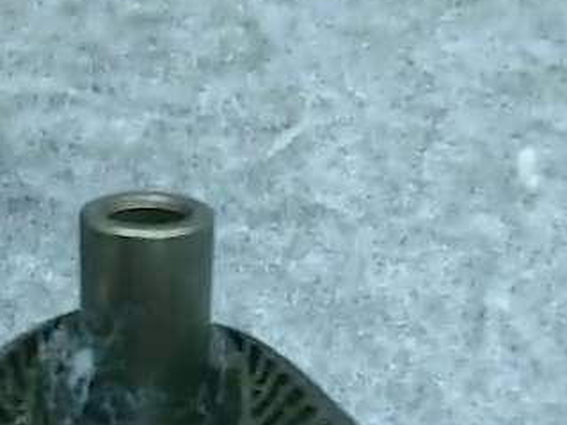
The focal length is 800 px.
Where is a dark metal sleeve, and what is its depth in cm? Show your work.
Position in the image: (144, 240)
Opposite edges: (82, 328), (210, 328)
Span in the image = 210 − 82 = 128 px
Real span ≈ 1.7 cm
Depth = focal length × real span ÷ span in the image = 800 × 1.7 ÷ 128 = 10.6 cm
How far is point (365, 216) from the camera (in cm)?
17.5
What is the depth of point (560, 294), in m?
0.170
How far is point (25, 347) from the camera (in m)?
0.108
